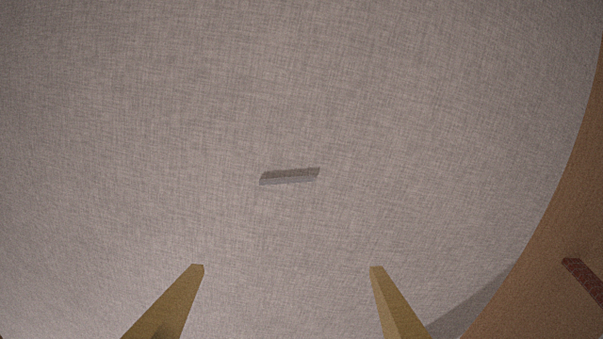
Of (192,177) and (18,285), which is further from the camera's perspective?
(18,285)

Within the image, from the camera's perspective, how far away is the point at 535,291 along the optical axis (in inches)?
50.78

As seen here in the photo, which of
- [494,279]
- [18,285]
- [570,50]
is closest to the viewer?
[570,50]

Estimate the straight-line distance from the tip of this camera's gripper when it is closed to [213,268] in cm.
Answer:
16.3

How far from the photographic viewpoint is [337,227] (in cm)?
24.5

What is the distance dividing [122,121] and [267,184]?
0.428 feet

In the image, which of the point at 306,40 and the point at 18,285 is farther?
the point at 18,285

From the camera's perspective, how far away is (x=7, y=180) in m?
0.226

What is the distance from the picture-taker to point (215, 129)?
0.211 metres

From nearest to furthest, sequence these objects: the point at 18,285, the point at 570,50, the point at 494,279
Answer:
1. the point at 570,50
2. the point at 494,279
3. the point at 18,285

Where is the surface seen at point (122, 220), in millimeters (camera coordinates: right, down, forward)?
(-173, 50, 243)

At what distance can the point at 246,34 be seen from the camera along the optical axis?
18.5 cm

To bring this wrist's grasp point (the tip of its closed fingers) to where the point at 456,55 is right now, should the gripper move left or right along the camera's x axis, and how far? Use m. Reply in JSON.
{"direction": "right", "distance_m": 0.125}

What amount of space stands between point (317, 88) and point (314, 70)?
1.3 cm

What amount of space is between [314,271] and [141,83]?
0.222 meters

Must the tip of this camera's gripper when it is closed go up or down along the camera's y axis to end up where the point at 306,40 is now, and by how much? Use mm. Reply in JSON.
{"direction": "up", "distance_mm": 135}

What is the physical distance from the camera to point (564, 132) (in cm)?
21.1

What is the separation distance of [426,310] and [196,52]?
1.148ft

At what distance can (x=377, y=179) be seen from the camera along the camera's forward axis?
228 mm

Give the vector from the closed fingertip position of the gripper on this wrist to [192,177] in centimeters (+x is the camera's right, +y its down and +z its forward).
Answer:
(-8.1, -4.1, 9.7)

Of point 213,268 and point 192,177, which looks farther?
point 213,268

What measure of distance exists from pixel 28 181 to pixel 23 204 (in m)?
0.045

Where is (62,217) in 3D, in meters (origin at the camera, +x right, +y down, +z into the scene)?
(-0.262, 0.052, 0.243)

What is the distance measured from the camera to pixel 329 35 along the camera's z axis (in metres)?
0.186

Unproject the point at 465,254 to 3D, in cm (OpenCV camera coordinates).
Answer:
(17.1, 8.9, 26.3)

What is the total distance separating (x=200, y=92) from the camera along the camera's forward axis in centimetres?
20.0

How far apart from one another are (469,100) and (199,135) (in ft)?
0.702
